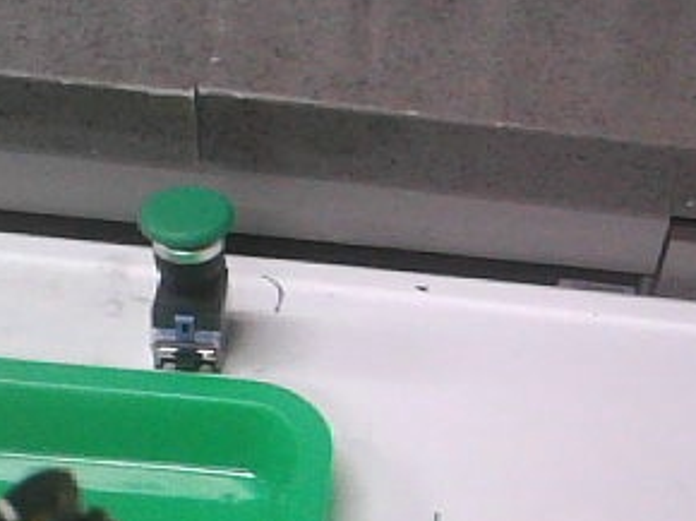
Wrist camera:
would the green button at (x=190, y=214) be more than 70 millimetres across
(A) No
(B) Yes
A
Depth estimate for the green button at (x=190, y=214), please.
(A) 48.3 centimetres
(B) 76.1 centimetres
A
